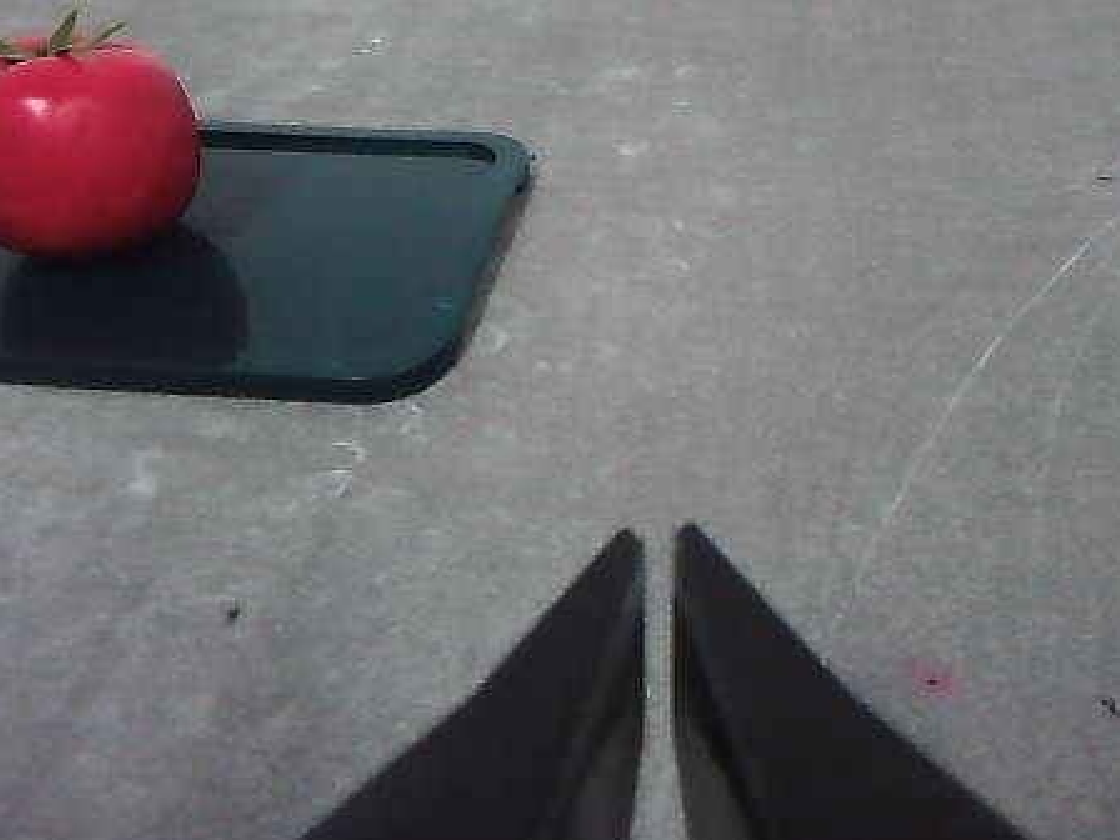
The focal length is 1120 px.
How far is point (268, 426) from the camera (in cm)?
31.9
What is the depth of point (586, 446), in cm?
31.2
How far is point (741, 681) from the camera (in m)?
0.09
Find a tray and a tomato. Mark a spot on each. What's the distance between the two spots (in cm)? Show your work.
Tray: pixel (308, 271), depth ≈ 37.8 cm
Tomato: pixel (61, 143), depth ≈ 34.2 cm
Gap in the image plane ≈ 7.3 cm
Depth gap = 37.8 - 34.2 = 3.6 cm
Straight-line distance = √(gap in the image plane² + depth gap²) = √(7.3² + 3.6²) = 8.1 cm
